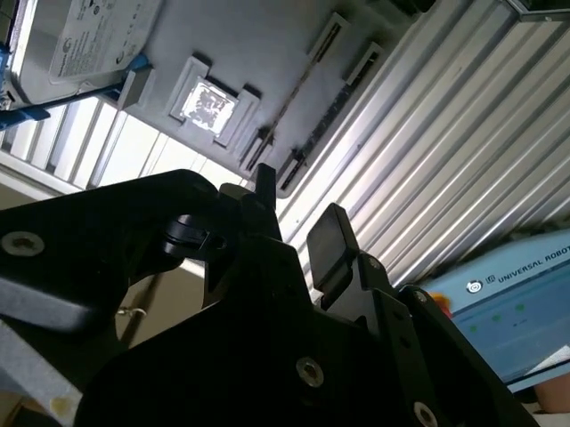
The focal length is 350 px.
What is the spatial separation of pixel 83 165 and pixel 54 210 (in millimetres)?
300

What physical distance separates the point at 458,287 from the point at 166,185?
0.361m

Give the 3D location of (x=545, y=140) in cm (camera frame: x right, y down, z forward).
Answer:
(24.8, -6.8, 33.0)

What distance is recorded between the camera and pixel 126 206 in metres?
0.086

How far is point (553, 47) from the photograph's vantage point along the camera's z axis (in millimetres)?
292

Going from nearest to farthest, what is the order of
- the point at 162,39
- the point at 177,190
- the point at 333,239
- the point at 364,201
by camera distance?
the point at 177,190 → the point at 333,239 → the point at 162,39 → the point at 364,201

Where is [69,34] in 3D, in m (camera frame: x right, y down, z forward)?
(-0.108, -0.090, 0.175)

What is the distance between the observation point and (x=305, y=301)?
7.9 cm

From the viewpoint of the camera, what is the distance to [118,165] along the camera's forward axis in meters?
0.336

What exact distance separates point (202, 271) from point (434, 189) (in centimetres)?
26.3

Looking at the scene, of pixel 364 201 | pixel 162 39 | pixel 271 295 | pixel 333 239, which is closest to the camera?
pixel 271 295

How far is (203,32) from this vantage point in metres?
0.276

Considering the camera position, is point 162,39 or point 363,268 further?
point 162,39

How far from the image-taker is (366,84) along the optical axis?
297mm

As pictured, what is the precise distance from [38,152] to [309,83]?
0.854 ft

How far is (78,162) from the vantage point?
1.095ft

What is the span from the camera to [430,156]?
33.6 cm

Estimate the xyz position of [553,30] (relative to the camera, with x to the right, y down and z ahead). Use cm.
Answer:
(22.0, -14.9, 28.6)

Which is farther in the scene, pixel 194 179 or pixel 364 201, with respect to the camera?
pixel 364 201

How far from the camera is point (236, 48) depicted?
0.282m

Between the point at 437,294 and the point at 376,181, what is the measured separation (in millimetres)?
144

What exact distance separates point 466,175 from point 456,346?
297mm

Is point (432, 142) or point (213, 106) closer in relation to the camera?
point (213, 106)
